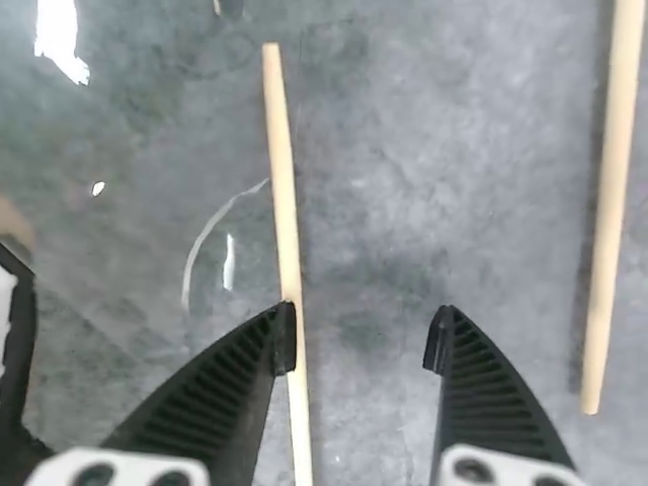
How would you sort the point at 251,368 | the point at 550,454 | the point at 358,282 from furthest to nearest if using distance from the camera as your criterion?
1. the point at 358,282
2. the point at 251,368
3. the point at 550,454

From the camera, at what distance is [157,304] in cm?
13.2

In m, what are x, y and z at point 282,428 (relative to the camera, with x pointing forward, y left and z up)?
(0.148, 0.016, -0.060)

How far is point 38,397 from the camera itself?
144 millimetres

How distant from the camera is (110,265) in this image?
128 millimetres

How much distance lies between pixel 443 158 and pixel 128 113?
0.080 metres

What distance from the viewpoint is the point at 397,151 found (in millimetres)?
116

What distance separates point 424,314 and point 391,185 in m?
0.040

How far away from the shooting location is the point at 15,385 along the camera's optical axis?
0.459 feet

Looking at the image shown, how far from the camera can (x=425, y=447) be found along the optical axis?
0.490ft

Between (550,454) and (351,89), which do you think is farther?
(351,89)

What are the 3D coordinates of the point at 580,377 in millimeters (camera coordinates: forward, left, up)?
(139, -75, -41)

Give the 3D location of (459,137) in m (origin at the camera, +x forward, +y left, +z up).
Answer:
(0.115, -0.031, 0.027)

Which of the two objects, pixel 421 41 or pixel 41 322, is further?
pixel 41 322

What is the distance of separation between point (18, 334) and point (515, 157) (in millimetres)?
148

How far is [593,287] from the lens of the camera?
0.419 ft

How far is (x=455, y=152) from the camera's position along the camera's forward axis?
0.116 metres

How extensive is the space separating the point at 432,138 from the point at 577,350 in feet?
0.256

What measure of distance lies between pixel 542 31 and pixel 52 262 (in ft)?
0.460

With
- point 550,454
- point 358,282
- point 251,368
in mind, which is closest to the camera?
point 550,454

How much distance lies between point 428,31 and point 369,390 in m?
0.102

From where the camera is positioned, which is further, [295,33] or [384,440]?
[384,440]

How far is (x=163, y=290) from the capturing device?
5.15 inches
